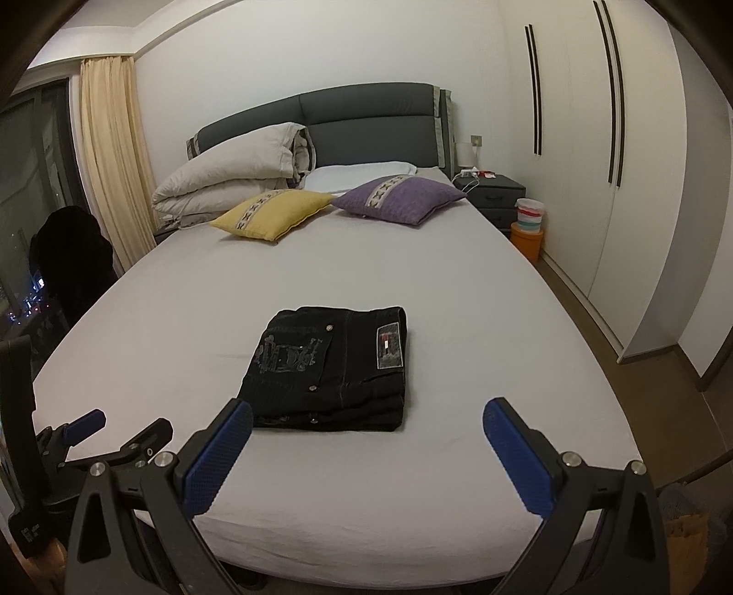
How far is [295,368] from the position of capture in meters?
0.505

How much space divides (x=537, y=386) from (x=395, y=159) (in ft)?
7.414

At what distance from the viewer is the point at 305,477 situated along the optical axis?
0.346 metres

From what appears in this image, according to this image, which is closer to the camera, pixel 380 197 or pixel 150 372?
pixel 150 372

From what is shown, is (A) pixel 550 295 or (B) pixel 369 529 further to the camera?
(A) pixel 550 295

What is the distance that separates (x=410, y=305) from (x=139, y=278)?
1.370 metres

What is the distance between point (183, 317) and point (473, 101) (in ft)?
9.491

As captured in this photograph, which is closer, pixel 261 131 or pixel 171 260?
pixel 171 260

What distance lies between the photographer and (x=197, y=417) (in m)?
0.439

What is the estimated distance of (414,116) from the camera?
2.015m

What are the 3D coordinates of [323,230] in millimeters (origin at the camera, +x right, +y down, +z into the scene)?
(-161, -348, 1169)

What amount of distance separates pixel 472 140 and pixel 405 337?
2602mm

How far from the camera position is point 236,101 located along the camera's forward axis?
1867 mm

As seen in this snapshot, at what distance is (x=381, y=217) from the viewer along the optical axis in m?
1.152

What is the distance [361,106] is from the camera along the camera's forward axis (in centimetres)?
194.9

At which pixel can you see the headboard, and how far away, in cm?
[367,119], 202.3 cm

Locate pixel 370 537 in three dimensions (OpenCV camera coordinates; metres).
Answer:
(0.012, 0.284, 0.268)

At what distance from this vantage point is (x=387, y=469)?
34.7cm
